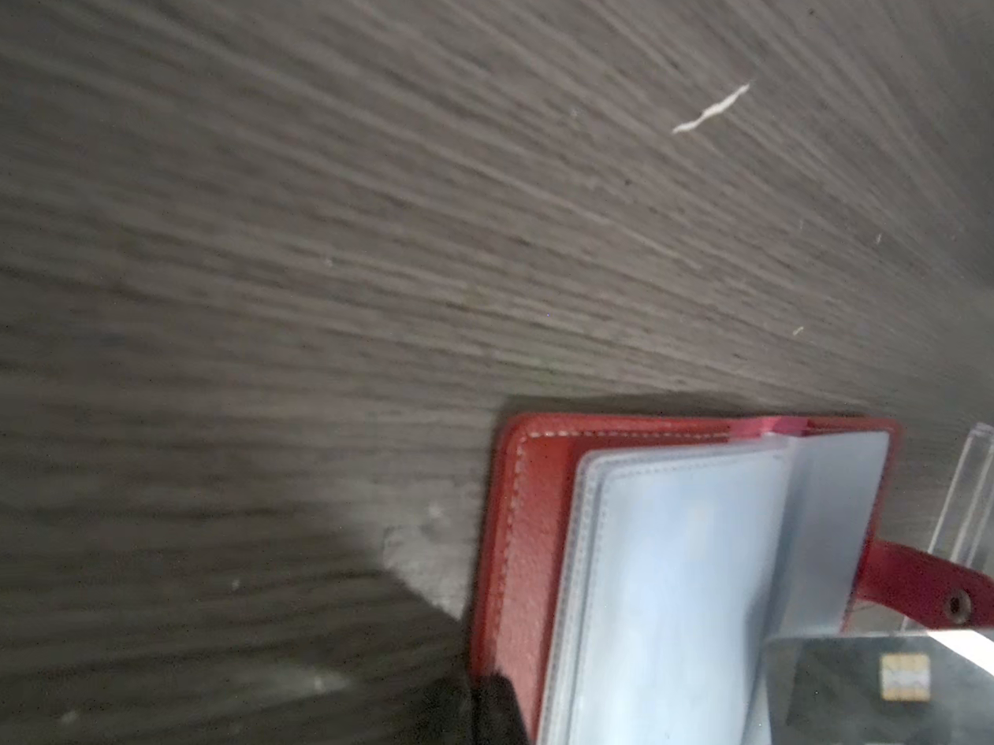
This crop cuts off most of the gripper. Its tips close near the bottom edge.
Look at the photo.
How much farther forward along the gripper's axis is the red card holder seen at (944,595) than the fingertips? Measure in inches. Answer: 1.9 in more.
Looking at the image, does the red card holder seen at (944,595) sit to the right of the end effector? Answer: Yep.
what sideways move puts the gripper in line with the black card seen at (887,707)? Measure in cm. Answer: 9.0 cm to the right, more or less.
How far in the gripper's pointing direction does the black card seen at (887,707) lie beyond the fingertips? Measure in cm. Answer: The black card seen at (887,707) is 1.2 cm ahead.
